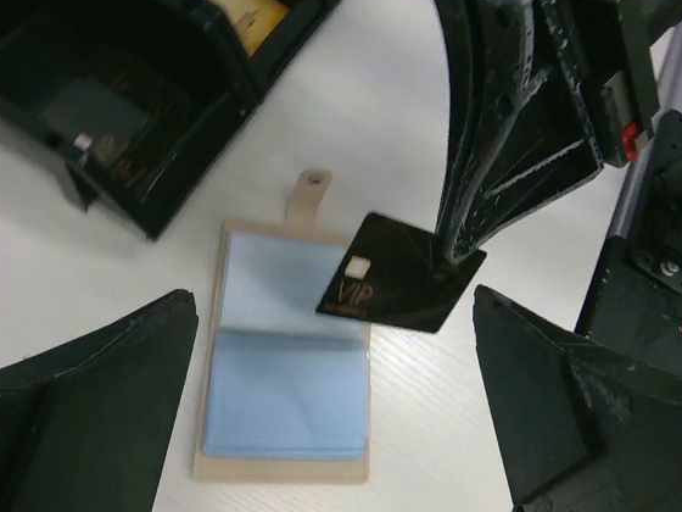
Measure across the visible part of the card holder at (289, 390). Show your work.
Actual size ≈ 16.3 cm
Edges: (281, 482), (285, 221)
Apparent size = √((285 - 281)² + (482 - 221)²) = 261 px
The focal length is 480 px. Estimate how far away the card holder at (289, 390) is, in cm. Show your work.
Distance = focal length · actual size / apparent size = 480 · 16.3 / 261 = 30.0 cm
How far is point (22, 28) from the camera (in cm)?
32.1
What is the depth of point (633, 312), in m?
0.39
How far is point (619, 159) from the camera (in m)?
0.20
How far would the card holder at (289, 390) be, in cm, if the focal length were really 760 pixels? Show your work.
Distance = focal length · actual size / apparent size = 760 · 16.3 / 261 = 47.5 cm
